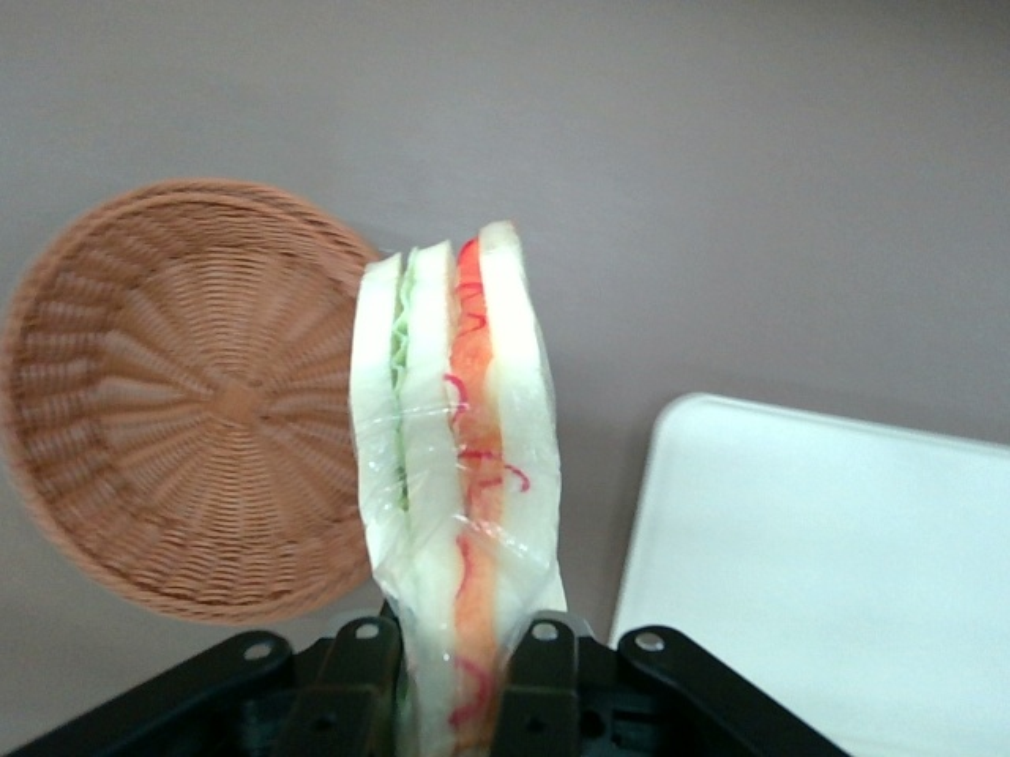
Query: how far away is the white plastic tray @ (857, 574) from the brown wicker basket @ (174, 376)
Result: 53 centimetres
